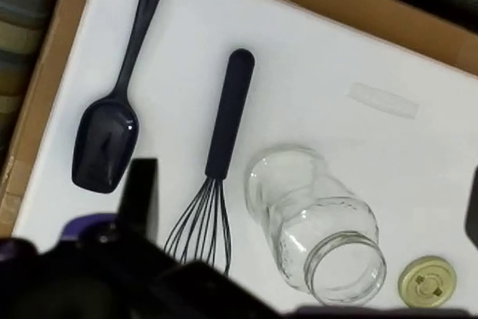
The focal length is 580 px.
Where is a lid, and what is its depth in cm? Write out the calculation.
Position in the image: (428, 281)
Opposite edges: (398, 281), (455, 281)
Span in the image = 455 − 398 = 57 px
Real span ≈ 6.7 cm
Depth = focal length × real span ÷ span in the image = 580 × 6.7 ÷ 57 = 68.2 cm
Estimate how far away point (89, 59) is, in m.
0.525
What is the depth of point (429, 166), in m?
0.609
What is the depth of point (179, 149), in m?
0.563
